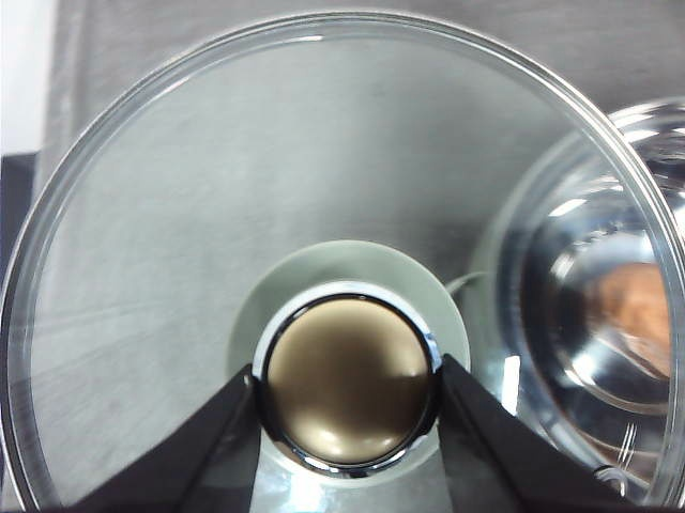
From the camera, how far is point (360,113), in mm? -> Around 472 millimetres.
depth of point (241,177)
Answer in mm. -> Around 478 millimetres.
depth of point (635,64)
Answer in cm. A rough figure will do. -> Around 44 centimetres.
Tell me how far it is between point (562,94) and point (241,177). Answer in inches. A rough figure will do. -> Around 14 inches.
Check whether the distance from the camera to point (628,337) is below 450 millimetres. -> Yes.
